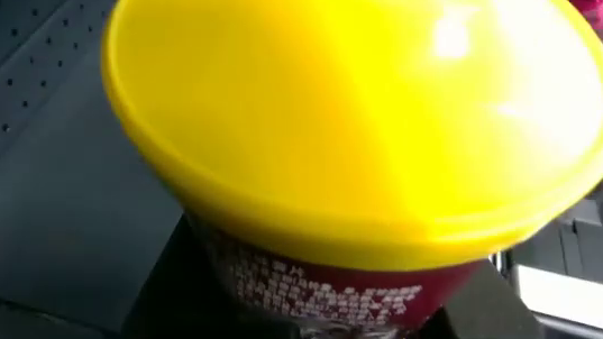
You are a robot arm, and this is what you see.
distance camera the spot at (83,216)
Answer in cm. Approximately 25.7 centimetres
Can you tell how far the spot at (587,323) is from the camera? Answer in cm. Approximately 41.5 centimetres
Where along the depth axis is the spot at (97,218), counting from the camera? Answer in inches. Approximately 10.1 inches
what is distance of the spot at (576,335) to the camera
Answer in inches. Approximately 16.1 inches
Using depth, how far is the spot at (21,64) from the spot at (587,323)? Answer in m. Approximately 0.596 metres
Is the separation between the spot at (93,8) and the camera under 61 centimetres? Yes
